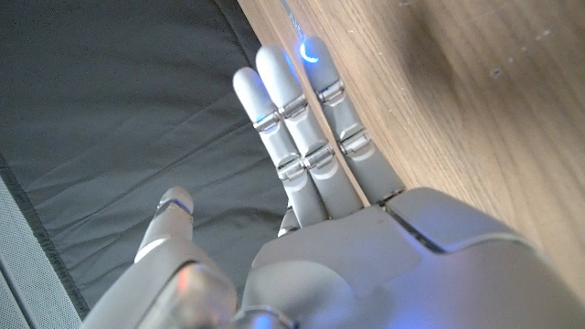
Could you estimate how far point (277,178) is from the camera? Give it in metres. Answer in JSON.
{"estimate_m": 0.639}
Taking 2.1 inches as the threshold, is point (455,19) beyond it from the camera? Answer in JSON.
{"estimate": true}
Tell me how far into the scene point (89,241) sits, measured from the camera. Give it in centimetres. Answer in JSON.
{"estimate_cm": 62.9}
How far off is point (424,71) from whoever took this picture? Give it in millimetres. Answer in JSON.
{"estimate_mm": 148}
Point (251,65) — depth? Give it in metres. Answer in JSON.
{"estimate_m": 0.621}
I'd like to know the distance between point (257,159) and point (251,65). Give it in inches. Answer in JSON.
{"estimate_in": 10.4}
